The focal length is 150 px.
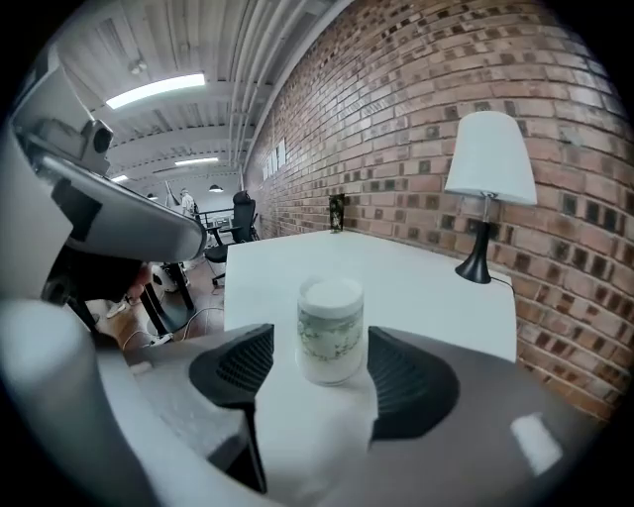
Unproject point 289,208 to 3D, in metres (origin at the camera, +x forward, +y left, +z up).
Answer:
(1.546, 0.309, 0.464)

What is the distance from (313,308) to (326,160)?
0.99 m

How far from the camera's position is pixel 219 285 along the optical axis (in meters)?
1.73

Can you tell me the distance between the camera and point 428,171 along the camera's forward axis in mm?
409

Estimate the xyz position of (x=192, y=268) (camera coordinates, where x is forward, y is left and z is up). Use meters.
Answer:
(2.210, 2.258, -0.305)

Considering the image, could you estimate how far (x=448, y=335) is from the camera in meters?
0.15

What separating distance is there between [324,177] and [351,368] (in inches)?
39.77

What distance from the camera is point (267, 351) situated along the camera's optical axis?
3.34 inches

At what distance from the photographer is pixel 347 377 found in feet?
0.39

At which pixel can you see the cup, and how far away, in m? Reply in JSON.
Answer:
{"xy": [331, 329], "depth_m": 0.102}

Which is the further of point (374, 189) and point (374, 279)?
point (374, 189)

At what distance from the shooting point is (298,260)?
43.3 cm

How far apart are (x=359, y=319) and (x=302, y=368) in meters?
0.09

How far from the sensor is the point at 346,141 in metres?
0.69

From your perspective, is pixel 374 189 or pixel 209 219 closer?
pixel 374 189

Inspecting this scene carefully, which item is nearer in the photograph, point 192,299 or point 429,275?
point 429,275

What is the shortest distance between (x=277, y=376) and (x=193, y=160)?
17.258 ft

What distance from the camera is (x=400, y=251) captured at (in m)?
0.48
